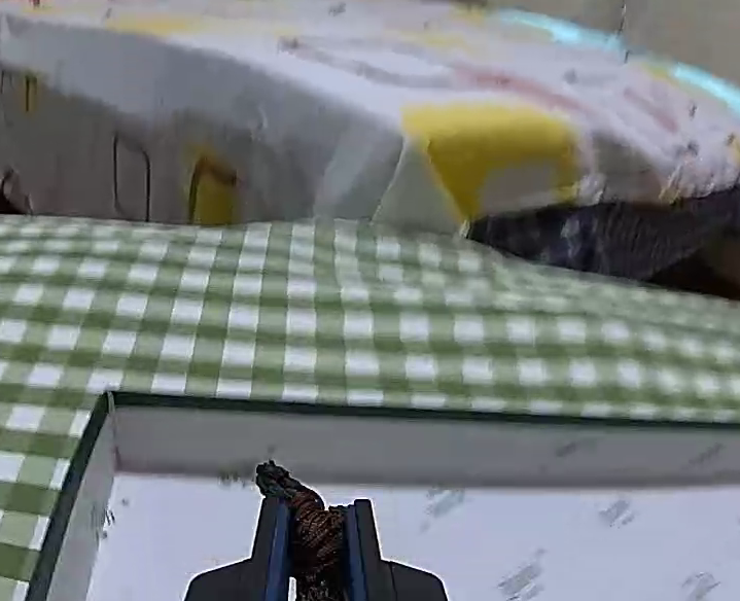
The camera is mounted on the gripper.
Q1. How far into the scene is point column 283, row 527, counting from the camera?
A1. About 10.9 cm.

Q2. distance from point column 77, row 552 to point column 283, row 527?
A2. It comes to 10.0 cm.

Q3. Estimate how far point column 656, row 299 lies from point column 122, row 169 in the physical scene.
A3. The distance is about 62.0 cm.

Q4. What is the Euclidean distance between point column 280, row 183 and point column 364, row 456?
A4. It's about 36.2 cm.

Q5. Depth reading at point column 77, row 552?
A5. 16.7 cm or so.

